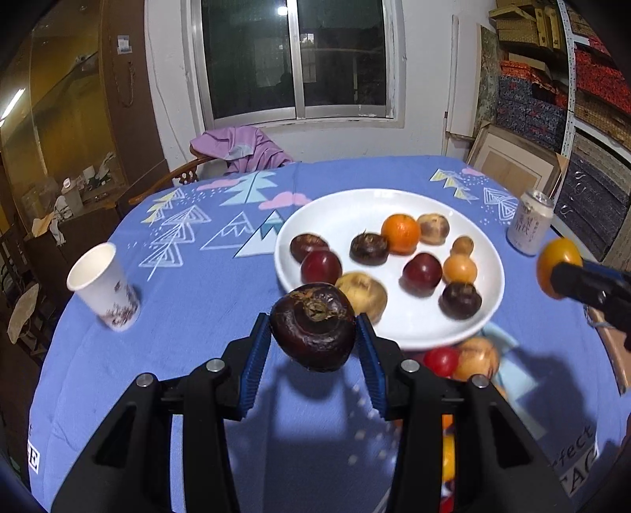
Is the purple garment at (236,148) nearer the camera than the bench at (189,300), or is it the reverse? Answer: the bench
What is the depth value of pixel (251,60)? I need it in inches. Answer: 38.6 in
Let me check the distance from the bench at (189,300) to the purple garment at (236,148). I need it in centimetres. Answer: 86.7 cm
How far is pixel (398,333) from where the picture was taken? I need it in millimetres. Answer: 193 mm
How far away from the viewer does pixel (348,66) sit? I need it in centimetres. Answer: 104.1 cm
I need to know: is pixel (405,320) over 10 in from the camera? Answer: no
